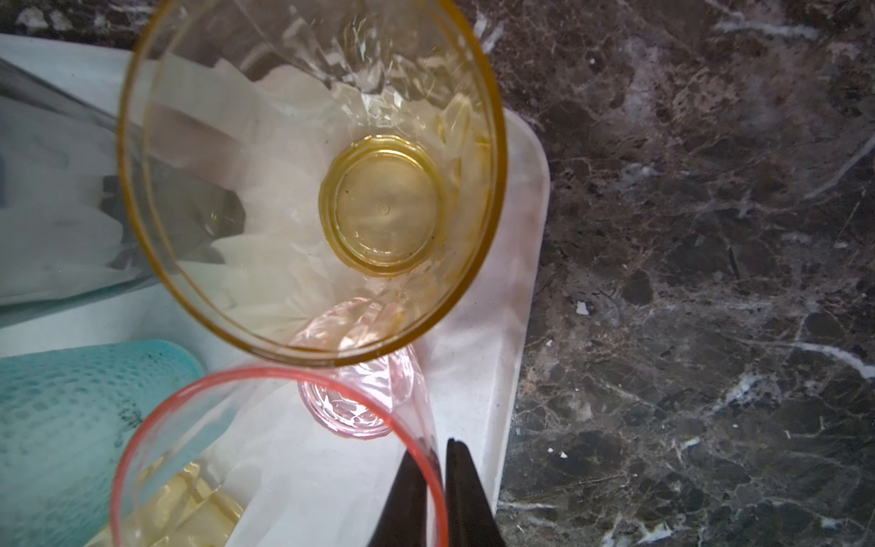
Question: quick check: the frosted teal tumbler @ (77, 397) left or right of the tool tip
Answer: left

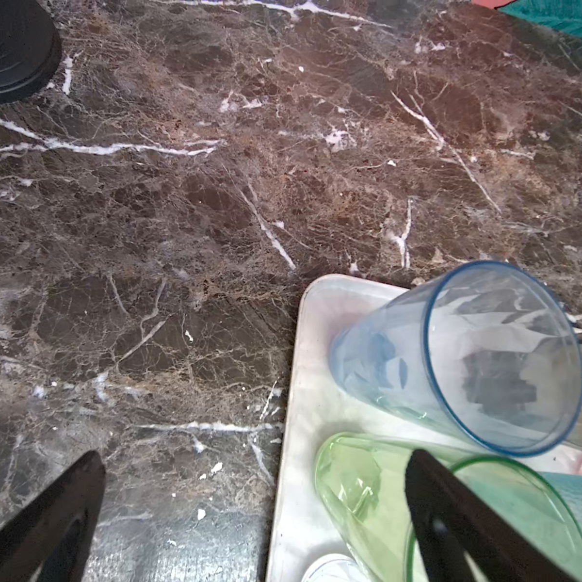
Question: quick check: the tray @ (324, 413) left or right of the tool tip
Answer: right

